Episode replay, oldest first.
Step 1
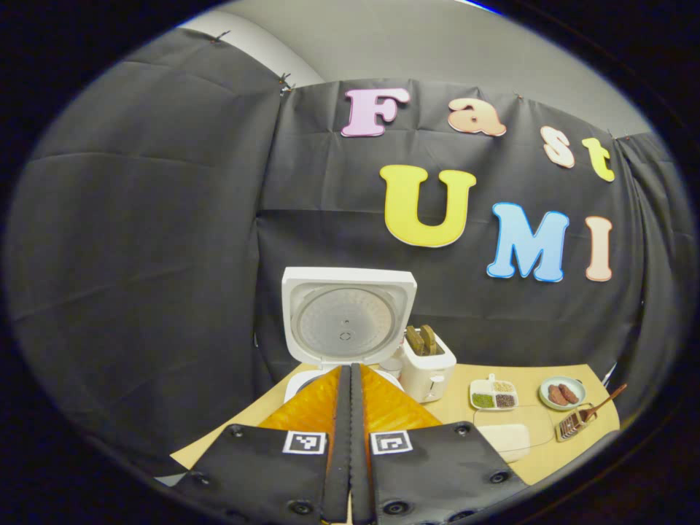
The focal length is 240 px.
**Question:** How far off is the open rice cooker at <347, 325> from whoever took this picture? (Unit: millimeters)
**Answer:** 465 mm

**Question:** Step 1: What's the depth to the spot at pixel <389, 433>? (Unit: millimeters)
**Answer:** 63 mm

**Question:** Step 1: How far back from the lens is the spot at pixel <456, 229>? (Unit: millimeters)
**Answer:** 785 mm

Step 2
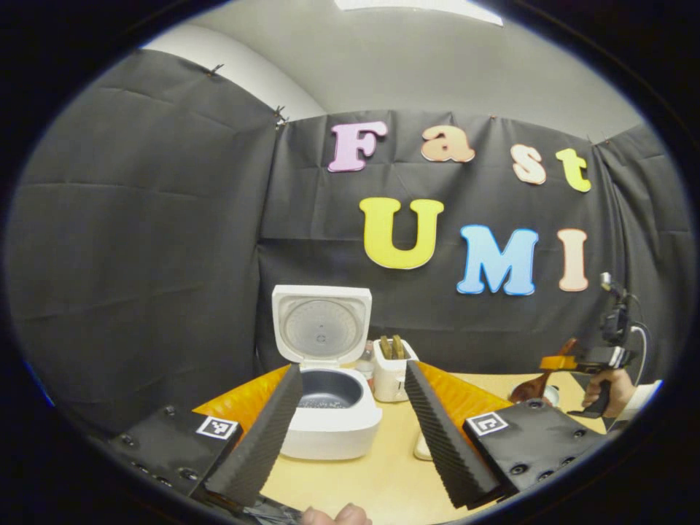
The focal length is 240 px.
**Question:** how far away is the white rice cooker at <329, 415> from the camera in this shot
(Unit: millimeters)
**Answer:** 357 mm

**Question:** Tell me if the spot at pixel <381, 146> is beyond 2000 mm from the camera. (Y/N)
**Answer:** N

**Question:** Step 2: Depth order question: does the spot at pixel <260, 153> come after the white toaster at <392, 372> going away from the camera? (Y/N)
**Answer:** Y

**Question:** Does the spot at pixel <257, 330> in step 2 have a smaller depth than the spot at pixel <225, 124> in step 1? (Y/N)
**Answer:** N

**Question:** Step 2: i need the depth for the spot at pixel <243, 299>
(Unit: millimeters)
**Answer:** 1038 mm

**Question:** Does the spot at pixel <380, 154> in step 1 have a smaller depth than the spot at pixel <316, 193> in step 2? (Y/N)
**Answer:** Y

